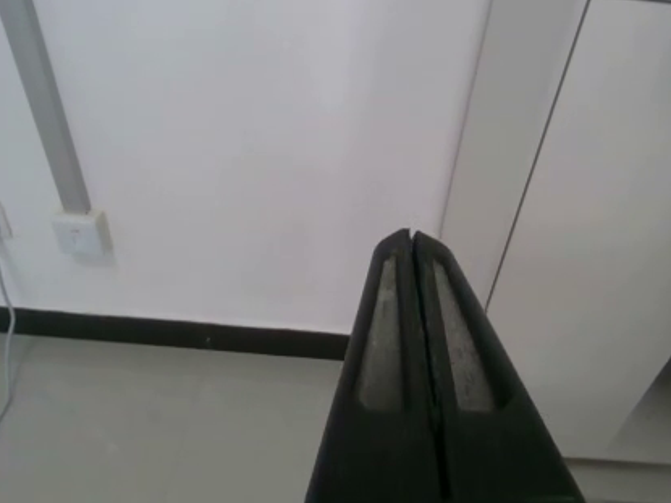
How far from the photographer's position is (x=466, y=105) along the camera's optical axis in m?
0.649

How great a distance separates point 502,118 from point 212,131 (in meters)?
0.374

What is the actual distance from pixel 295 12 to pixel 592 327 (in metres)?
0.476

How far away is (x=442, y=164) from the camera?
0.697 meters

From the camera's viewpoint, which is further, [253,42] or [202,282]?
[202,282]

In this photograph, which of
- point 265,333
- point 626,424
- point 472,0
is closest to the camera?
point 472,0

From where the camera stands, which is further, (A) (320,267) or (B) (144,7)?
(A) (320,267)

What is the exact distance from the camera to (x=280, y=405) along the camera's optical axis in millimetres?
853

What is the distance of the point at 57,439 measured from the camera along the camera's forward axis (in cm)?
79.3

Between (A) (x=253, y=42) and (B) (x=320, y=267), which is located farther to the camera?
(B) (x=320, y=267)

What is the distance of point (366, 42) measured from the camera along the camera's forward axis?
2.031ft

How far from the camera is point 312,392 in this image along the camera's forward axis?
873 mm

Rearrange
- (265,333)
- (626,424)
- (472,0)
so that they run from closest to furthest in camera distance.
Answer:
1. (472,0)
2. (626,424)
3. (265,333)

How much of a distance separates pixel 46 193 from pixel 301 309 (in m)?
0.403

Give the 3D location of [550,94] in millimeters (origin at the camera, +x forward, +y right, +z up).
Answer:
(379, 158, 115)

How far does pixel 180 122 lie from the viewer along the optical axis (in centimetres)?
68.7

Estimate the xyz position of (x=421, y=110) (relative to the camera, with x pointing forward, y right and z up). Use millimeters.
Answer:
(659, 107, 176)

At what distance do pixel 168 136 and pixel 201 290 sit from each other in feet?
0.844

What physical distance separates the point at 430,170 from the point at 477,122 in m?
0.128

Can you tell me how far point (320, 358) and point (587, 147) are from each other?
24.39 inches

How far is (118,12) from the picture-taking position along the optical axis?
61.6cm

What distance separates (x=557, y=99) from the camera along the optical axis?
1.251 ft

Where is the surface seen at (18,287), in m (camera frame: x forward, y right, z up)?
(0.860, -0.503, -0.058)
